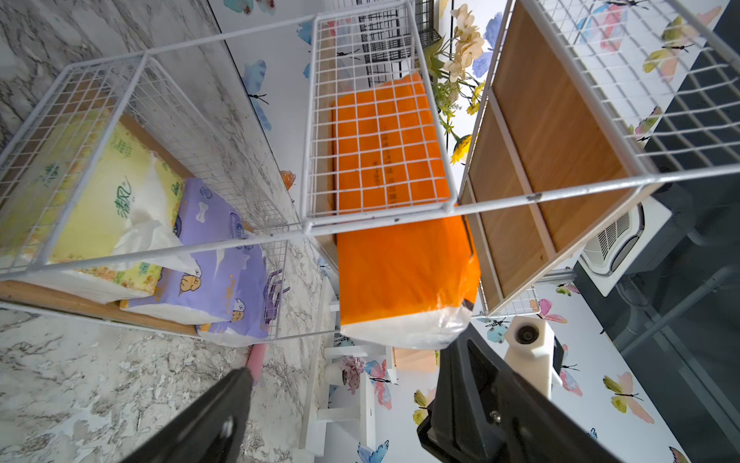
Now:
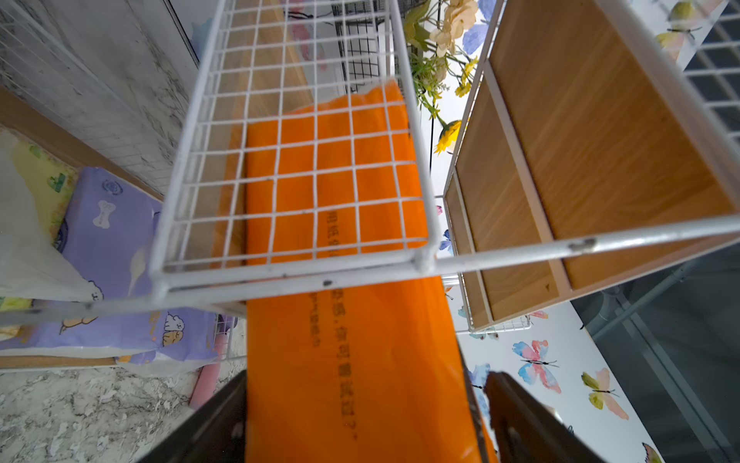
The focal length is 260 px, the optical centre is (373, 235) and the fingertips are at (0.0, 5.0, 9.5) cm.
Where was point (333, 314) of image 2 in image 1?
[395, 245]
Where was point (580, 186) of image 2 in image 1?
[557, 177]
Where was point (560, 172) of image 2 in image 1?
[544, 169]
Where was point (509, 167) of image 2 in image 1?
[509, 169]
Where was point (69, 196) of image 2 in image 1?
[180, 198]
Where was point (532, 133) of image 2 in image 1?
[525, 141]
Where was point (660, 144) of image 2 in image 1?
[597, 143]
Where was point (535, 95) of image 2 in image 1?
[524, 116]
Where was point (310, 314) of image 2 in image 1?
[384, 243]
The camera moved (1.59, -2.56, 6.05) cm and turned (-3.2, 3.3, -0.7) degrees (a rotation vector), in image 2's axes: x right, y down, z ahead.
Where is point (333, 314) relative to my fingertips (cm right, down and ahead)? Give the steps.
In image 1: (395, 245)
Lens distortion: small
Corrected for the turn = (395, 245) rotated by (3.2, -3.3, 0.7) degrees = (380, 231)
Disparity in y = 231 - 314 = -83 px
Pixels from centre = 231 - 235 = -4 px
Depth = (focal length * move down - pixels from centre * move ahead) / disparity = (260 * (-2.56) - (-4) * 6.05) / (-83) = (-665.6 - (-24.2)) / (-83) = -641.4 / (-83) = 7.7 cm
Right of the camera = (x - centre x) * depth / focal length = (333 - 373) * 7.7 / 260 = -1.2 cm
Down from the camera = (y - centre y) * depth / focal length = (314 - 235) * 7.7 / 260 = 2.3 cm
From the fingertips = (right, down, depth) - fingertips = (-1.2, 2.3, 7.7) - (0.0, 5.0, 9.5) = (-1.2, -2.7, -1.8) cm
Between the fingers? no
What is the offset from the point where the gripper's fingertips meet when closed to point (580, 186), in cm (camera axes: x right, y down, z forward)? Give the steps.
In image 1: (557, 177)
Lens distortion: small
Corrected for the turn = (557, 177) rotated by (3.2, -3.3, 0.7) degrees = (538, 166)
Disparity in x = 538 - 580 = -42 px
Pixels from centre = 538 - 373 = 165 px
Depth = (focal length * move right - pixels from centre * move ahead) / disparity = (260 * 1.59 - 165 * 6.05) / (-42) = (413.4 - 998.25) / (-42) = -584.85 / (-42) = 13.9 cm
Right of the camera = (x - centre x) * depth / focal length = (580 - 373) * 13.9 / 260 = 11.1 cm
Down from the camera = (y - centre y) * depth / focal length = (186 - 235) * 13.9 / 260 = -2.6 cm
From the fingertips = (right, down, depth) - fingertips = (11.1, -2.6, 13.9) - (0.0, 5.0, 9.5) = (11.1, -7.6, 4.4) cm
Between the fingers? no
